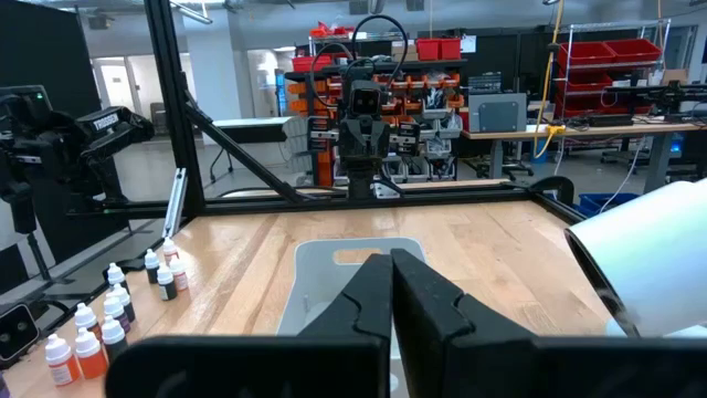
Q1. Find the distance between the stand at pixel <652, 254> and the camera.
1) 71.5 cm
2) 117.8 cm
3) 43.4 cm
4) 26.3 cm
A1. 4

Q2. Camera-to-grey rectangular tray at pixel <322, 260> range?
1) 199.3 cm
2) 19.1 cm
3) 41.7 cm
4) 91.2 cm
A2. 3

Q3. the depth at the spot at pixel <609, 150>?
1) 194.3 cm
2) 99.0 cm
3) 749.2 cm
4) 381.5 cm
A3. 4

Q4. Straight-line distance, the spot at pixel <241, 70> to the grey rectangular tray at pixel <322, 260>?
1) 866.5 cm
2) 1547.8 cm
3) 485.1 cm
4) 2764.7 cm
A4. 3

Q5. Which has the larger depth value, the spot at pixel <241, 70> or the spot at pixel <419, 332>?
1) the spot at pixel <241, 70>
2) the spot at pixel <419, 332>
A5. 1

